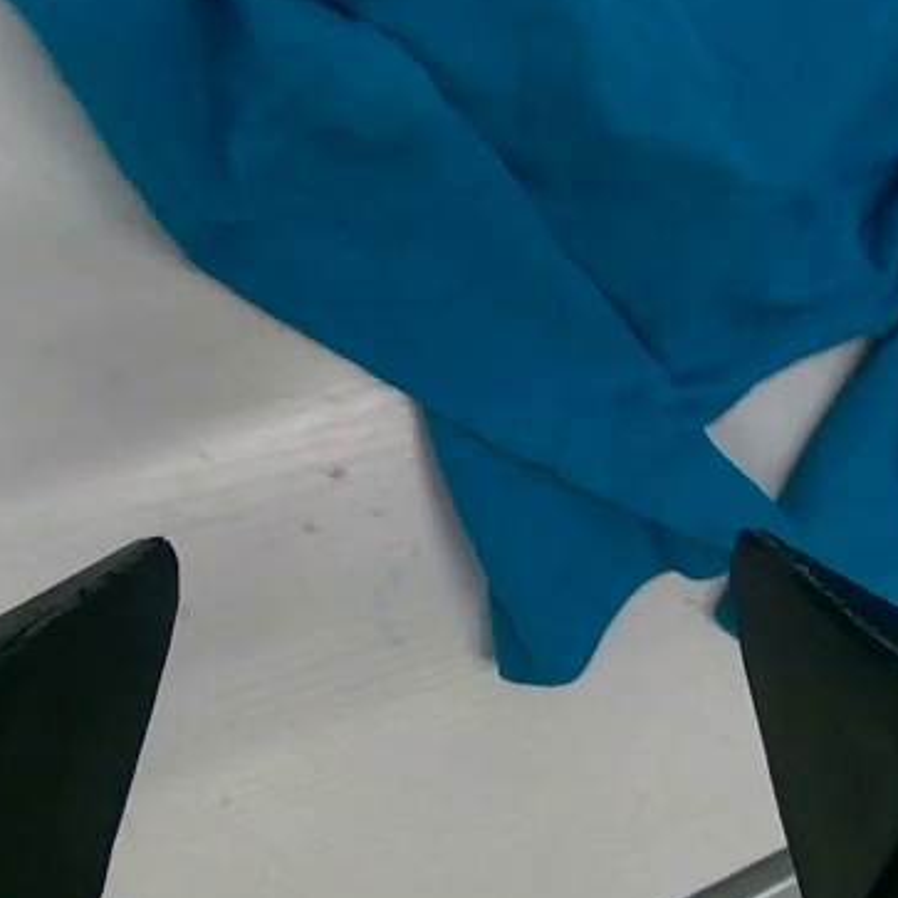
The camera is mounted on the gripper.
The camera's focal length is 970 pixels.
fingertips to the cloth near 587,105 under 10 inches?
Yes.
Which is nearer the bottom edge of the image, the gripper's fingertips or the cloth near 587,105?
The gripper's fingertips.
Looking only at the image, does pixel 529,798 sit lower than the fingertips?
Yes.
